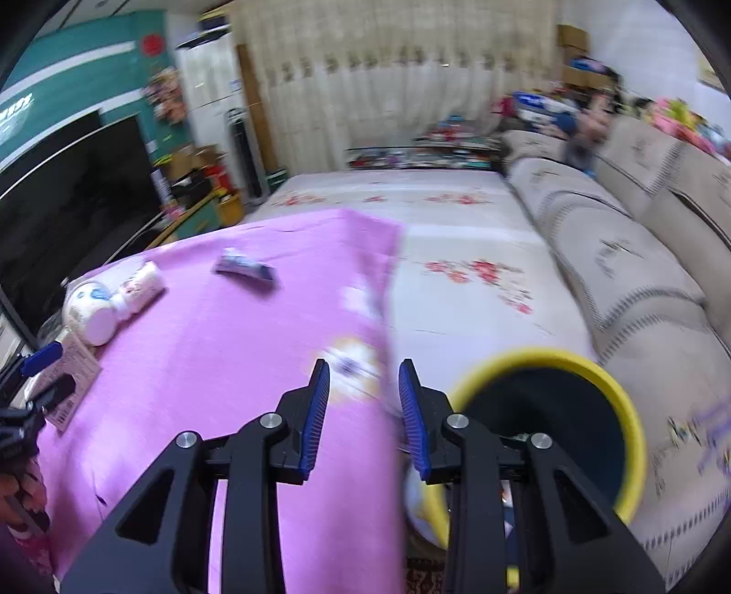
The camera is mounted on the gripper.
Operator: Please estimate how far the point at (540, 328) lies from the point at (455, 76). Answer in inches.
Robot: 87.5 inches.
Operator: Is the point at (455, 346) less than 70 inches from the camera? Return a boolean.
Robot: True
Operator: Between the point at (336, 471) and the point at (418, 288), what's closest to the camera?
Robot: The point at (336, 471).
